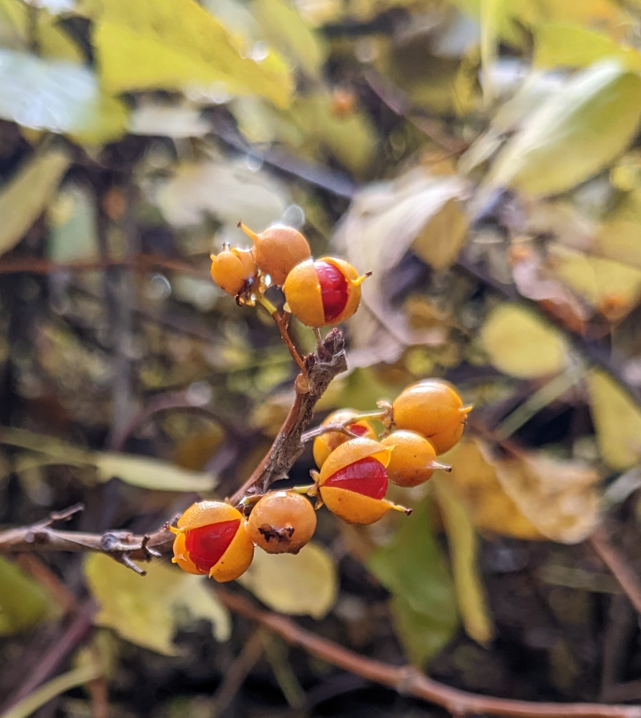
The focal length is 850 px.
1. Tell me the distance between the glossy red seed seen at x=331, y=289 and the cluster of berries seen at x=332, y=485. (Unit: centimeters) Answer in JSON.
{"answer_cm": 1.9}
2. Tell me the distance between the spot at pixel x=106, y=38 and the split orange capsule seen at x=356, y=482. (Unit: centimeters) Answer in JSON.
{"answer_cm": 9.5}
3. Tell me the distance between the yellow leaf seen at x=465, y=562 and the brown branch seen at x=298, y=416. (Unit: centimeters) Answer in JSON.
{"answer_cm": 8.5}
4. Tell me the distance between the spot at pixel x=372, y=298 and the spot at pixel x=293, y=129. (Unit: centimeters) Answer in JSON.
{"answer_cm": 8.7}
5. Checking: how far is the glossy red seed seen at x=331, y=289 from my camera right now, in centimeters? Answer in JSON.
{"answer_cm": 8.1}
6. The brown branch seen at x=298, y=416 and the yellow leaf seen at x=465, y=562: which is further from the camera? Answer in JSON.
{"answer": "yellow leaf"}
